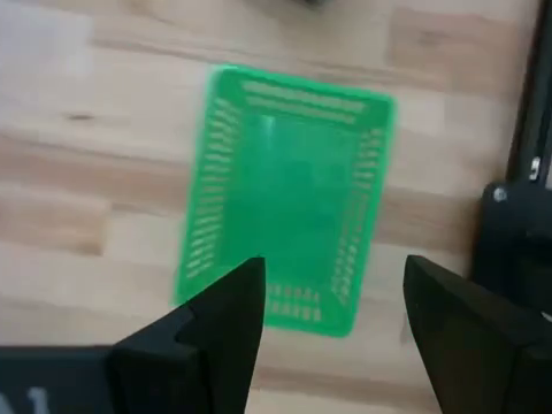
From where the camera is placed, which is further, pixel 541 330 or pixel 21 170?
pixel 21 170

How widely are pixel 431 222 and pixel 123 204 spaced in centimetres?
24.0

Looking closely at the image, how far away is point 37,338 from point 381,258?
0.908 feet

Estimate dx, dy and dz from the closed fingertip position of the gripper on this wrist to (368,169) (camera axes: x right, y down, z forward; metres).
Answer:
(0.047, -0.045, 0.146)

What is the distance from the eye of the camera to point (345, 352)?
0.304 m

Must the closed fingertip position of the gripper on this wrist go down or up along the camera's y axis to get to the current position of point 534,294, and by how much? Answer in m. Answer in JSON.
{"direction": "down", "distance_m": 0.036}

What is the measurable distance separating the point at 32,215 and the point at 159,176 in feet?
0.322

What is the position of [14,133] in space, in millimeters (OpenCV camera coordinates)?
(-189, -53, 280)

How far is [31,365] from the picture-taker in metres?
0.036

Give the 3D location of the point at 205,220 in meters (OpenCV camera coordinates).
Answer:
(-0.046, 0.009, 0.249)

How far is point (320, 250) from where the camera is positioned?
11.50 inches

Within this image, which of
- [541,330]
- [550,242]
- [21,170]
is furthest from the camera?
[21,170]

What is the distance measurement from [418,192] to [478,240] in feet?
0.195

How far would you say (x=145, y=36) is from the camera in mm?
274

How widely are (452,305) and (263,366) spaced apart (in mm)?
256

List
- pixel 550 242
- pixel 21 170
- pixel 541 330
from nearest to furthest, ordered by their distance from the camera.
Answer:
pixel 541 330, pixel 550 242, pixel 21 170

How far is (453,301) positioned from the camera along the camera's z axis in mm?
77

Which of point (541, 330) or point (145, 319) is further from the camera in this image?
point (145, 319)

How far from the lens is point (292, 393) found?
0.307 metres

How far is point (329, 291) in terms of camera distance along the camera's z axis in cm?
29.1

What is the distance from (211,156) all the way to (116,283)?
13.5 cm

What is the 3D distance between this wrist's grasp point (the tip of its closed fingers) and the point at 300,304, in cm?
17.3

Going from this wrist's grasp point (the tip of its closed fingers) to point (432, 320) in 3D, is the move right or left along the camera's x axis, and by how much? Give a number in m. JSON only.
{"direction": "right", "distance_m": 0.020}

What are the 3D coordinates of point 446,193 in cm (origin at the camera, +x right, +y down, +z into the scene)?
(13.7, -1.1, 29.0)

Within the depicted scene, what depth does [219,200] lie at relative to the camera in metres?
0.269

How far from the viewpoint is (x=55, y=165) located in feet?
0.929
